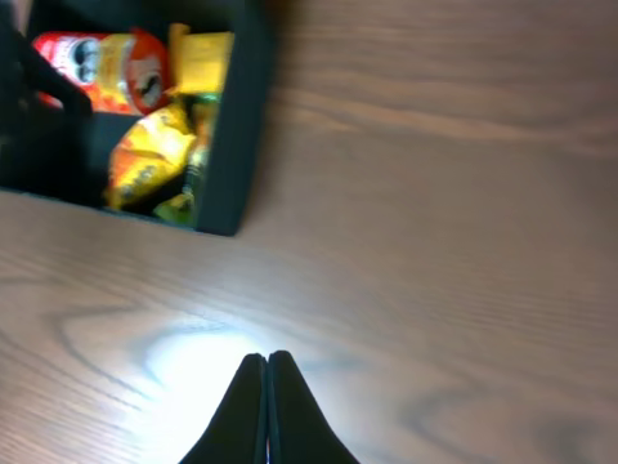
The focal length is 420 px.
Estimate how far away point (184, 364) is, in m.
0.367
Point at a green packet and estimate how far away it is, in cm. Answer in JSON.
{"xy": [175, 210], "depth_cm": 33.9}
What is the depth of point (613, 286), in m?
0.282
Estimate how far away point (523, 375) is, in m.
0.292
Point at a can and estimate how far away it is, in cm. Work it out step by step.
Position in the image: (112, 63)
Edge pixels: (101, 33), (103, 111)
Apparent size = √((103 - 101)² + (111 - 33)²) = 78 px
Actual size ≈ 6.1 cm
Depth = focal length × actual size / apparent size = 420 × 6.1 / 78 = 32.8 cm
